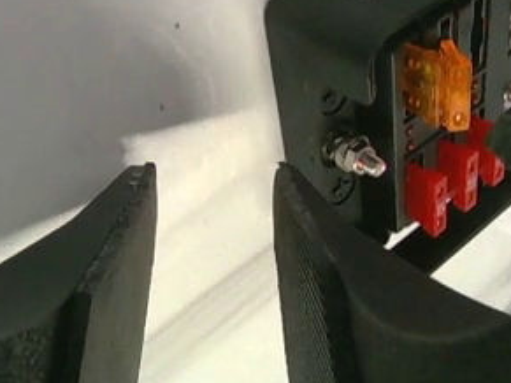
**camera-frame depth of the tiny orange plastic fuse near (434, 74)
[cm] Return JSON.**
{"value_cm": 15.6}

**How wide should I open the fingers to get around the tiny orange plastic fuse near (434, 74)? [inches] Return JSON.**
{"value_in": 0.6}

